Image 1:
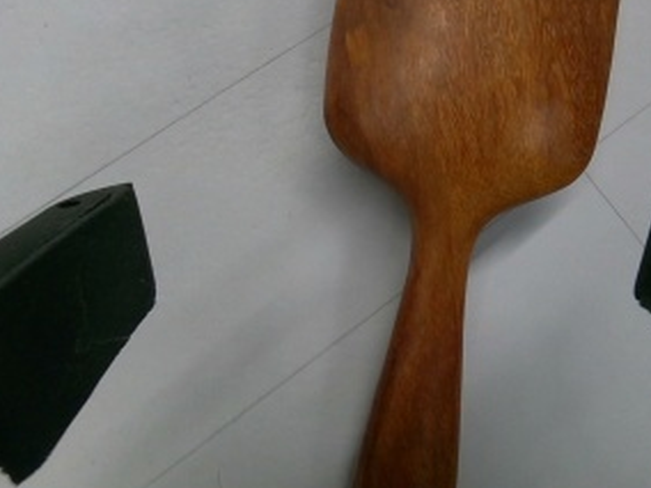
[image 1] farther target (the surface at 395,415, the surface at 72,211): the surface at 395,415
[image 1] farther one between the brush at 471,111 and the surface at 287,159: the surface at 287,159
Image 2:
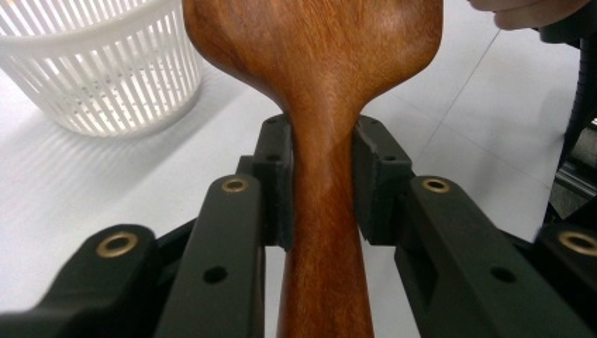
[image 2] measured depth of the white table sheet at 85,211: 0.199 meters
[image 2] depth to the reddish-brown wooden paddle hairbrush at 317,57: 0.094 meters
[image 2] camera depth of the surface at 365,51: 0.097 meters
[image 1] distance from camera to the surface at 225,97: 0.178 meters
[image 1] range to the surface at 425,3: 0.134 meters
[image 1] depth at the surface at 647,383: 0.160 meters
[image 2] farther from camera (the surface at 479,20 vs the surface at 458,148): the surface at 479,20
